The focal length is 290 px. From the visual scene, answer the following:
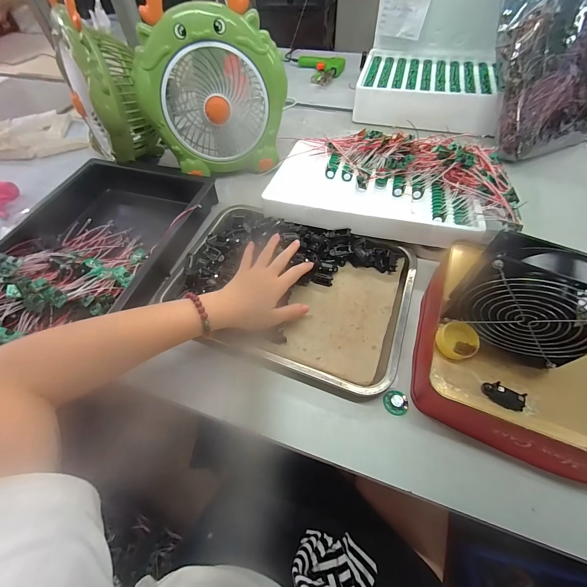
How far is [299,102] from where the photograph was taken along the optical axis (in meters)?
0.82

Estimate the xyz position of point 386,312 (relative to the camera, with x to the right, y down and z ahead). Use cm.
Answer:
(13.6, 2.6, 42.7)

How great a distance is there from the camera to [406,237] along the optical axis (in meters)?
0.46

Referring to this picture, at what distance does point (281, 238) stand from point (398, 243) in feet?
0.64

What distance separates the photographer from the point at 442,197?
497 mm

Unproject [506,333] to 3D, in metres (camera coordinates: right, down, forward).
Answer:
(0.221, 0.041, 0.306)

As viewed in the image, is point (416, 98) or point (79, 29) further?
point (416, 98)

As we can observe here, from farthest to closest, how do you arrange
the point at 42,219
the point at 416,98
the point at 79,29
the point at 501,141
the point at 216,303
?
1. the point at 416,98
2. the point at 501,141
3. the point at 42,219
4. the point at 79,29
5. the point at 216,303

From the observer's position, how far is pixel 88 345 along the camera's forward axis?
28.2cm

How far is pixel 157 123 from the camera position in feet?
1.67

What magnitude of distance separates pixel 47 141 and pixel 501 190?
3.261ft

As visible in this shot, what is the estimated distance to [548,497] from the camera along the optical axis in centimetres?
30.2

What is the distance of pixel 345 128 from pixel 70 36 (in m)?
0.56

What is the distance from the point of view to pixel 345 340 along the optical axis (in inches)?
15.93

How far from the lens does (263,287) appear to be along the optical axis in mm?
385

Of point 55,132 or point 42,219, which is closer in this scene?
point 42,219

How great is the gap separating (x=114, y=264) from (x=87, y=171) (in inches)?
9.30

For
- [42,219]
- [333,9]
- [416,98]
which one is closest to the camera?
[42,219]

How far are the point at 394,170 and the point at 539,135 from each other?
1.005 feet

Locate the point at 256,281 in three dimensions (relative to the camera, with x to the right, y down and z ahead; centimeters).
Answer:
(-5.1, -1.7, 39.0)

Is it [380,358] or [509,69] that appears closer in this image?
[380,358]

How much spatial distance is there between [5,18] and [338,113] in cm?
171.9

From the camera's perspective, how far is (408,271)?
1.469 ft
